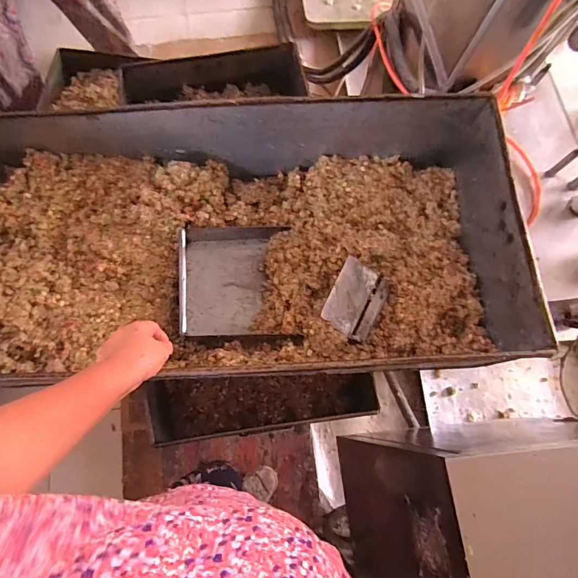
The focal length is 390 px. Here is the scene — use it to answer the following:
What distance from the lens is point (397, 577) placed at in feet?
3.02

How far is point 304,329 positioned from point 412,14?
39.47 inches

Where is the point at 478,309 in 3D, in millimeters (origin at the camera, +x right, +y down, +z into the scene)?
(326, 39, 730)

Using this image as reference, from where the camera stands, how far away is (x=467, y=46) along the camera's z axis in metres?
0.94

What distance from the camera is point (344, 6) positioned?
208.6 cm

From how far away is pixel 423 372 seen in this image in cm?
154.9

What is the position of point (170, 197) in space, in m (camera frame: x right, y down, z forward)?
(-0.230, -0.173, 0.737)

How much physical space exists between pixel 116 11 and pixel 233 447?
69.79 inches

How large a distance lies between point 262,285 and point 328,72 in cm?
122.1

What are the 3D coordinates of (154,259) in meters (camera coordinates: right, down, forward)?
(-0.256, -0.053, 0.714)

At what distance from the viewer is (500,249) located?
689 millimetres

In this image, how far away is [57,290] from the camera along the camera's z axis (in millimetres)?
680

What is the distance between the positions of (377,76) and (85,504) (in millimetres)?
1640

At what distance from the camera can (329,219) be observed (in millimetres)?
766

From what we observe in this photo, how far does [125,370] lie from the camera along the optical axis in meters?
0.46

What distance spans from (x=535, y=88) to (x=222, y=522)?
3.782 ft

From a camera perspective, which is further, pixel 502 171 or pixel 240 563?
pixel 502 171

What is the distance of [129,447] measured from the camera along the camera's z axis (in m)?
1.39

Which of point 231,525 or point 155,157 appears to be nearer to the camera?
point 231,525

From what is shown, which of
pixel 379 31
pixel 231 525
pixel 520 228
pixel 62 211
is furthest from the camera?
pixel 379 31

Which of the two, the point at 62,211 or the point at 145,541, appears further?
the point at 62,211

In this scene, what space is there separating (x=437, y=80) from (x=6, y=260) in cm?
103.8

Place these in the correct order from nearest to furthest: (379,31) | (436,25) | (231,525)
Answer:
(231,525) → (436,25) → (379,31)
